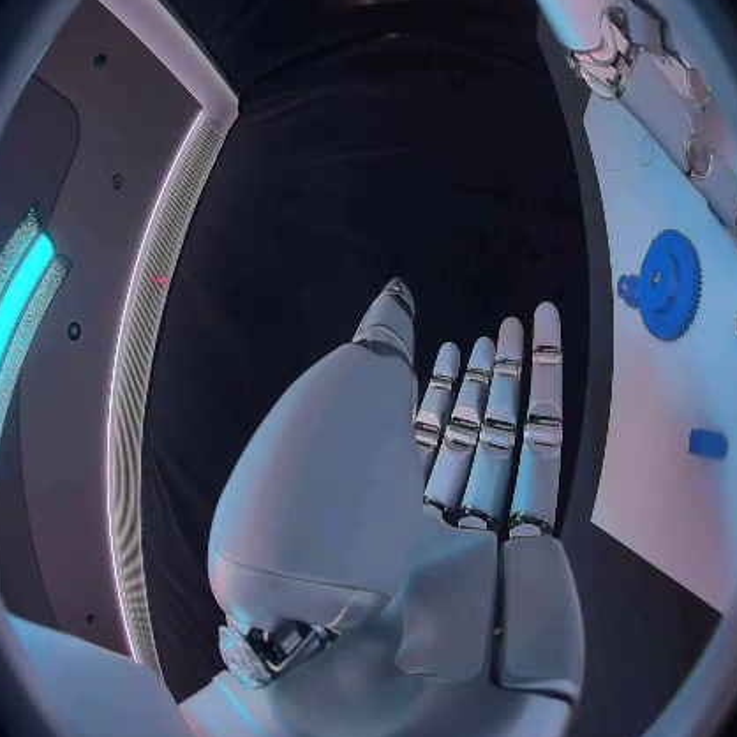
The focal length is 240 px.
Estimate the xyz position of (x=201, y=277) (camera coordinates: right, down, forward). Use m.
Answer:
(-0.736, -0.321, 0.882)

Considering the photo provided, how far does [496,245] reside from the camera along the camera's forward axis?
0.558 metres

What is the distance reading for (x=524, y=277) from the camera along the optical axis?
52.1cm

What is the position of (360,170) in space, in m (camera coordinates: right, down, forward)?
(-0.029, -0.558, 0.734)

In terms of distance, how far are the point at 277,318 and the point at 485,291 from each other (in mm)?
598

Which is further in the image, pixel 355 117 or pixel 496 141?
pixel 355 117

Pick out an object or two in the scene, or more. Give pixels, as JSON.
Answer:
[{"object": "small blue peg", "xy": [706, 445]}]

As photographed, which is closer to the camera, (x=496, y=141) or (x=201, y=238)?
(x=496, y=141)

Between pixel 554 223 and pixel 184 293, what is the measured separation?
145.2 cm

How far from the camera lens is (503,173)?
58.5 centimetres

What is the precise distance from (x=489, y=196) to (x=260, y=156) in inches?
41.66

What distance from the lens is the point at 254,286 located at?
76.6cm

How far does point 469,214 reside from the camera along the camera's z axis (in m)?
0.594

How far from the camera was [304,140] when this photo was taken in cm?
86.3

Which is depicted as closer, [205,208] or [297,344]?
[297,344]

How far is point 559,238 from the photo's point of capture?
0.503m

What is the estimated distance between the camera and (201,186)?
1.056m

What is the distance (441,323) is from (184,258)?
125.6 centimetres
